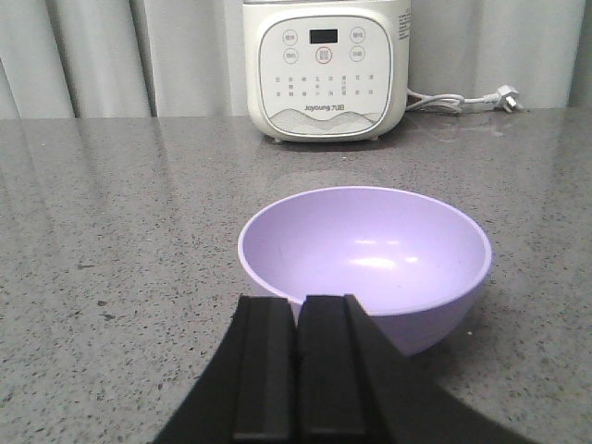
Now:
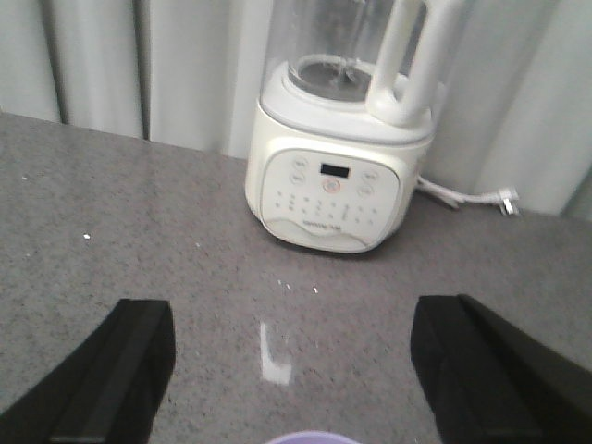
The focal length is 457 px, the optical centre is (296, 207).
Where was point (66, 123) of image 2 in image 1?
[77, 118]
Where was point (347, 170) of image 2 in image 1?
[335, 32]
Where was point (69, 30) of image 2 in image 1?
[75, 28]
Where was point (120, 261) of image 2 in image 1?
[134, 174]
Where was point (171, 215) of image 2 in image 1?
[181, 148]
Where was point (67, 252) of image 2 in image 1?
[82, 175]
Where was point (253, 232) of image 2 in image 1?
[262, 147]
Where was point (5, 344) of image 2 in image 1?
[22, 225]
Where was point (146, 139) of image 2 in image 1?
[153, 116]
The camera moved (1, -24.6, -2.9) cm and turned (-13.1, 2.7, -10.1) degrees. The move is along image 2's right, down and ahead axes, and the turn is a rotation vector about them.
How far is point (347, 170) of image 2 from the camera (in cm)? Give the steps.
Match in image 1: (335, 32)
Lens distortion: small
Without the rotation = (335, 32) rotated by (13.1, -2.7, 10.1) degrees = (360, -91)
Parallax in y = -91 - 170 = -261 px
Pixels from centre = -91 - 207 = -298 px
Depth = (focal length * move down - pixels from centre * move ahead) / parallax = (457 * (-24.6) - (-298) * (-2.9)) / (-261) = (-11242.2 - 864.2) / (-261) = -12106.4 / (-261) = 46.4 cm
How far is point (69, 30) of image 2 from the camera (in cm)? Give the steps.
Match in image 1: (75, 28)
Lens distortion: small
Without the rotation = (75, 28) rotated by (13.1, -2.7, 10.1) degrees = (65, -160)
Parallax in y = -160 - 30 = -190 px
Pixels from centre = -160 - 207 = -367 px
Depth = (focal length * move down - pixels from centre * move ahead) / parallax = (457 * (-24.6) - (-367) * (-2.9)) / (-190) = (-11242.2 - 1064.3) / (-190) = -12306.5 / (-190) = 64.8 cm
